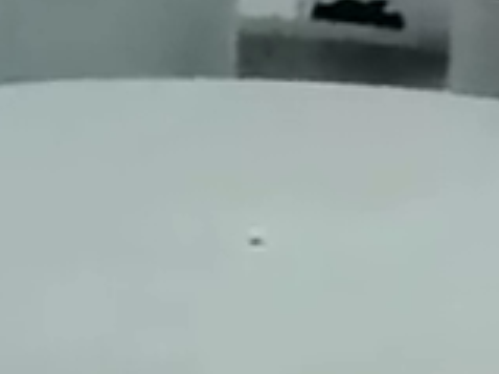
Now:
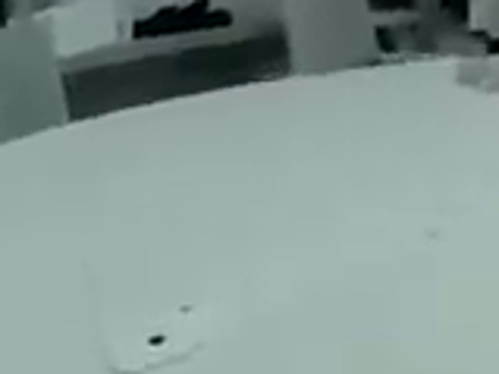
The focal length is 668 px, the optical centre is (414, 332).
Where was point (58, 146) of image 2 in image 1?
[218, 93]
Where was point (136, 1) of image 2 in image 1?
out of view
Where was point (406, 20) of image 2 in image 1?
out of view
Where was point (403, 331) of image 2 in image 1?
[425, 283]
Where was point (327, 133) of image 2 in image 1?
[439, 143]
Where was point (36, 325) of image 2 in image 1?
[176, 211]
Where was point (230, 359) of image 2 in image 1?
[302, 266]
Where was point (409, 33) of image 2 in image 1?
out of view
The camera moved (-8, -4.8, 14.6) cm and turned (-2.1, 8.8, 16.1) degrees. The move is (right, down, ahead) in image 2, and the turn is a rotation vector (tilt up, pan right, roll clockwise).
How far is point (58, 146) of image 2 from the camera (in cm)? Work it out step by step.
Match in image 1: (218, 93)
Lens distortion: too large to triangulate
Estimated depth ~ 71.9 cm
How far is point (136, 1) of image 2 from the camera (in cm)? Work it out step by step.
Match in image 1: out of view, so can't triangulate
Estimated depth ~ 185.0 cm
